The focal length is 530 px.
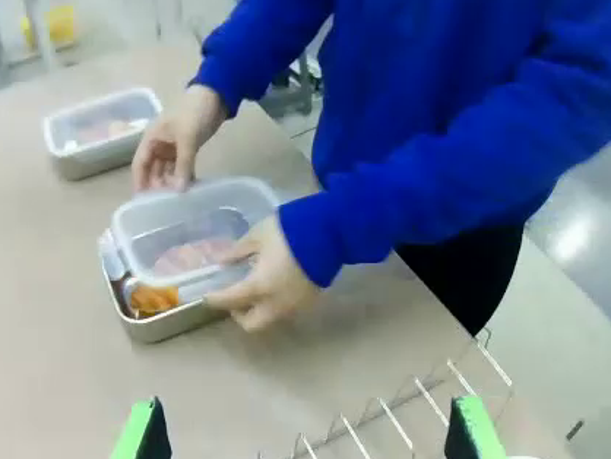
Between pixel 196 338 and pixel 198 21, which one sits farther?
pixel 198 21

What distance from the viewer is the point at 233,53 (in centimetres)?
60.4

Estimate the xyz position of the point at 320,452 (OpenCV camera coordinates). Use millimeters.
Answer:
(17, 219, 489)

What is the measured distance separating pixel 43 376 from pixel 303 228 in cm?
34.2

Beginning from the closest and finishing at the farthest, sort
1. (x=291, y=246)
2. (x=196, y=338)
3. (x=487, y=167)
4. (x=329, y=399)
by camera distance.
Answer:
(x=487, y=167)
(x=291, y=246)
(x=329, y=399)
(x=196, y=338)

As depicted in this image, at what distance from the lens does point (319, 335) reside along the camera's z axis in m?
0.588

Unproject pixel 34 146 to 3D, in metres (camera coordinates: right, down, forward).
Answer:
(-0.473, -0.149, 0.835)

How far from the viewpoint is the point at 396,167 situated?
1.571 ft

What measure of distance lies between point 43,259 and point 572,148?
0.648m

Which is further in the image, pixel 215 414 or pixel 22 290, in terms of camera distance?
pixel 22 290

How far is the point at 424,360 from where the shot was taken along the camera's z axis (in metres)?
0.567

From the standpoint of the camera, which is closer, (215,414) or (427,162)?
(427,162)

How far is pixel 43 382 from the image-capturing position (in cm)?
52.7

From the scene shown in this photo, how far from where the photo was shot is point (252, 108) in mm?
917

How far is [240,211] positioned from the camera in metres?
0.649

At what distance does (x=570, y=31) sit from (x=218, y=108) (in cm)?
39.6

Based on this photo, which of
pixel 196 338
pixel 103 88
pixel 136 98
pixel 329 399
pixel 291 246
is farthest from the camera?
pixel 103 88

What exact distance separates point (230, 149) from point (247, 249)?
330mm

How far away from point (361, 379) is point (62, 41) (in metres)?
3.411

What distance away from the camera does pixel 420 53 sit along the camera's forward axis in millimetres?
522

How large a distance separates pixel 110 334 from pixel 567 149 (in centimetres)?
52.4

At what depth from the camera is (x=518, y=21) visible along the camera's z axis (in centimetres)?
44.3

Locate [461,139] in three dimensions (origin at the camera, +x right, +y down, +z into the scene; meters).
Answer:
(0.141, -0.081, 0.459)
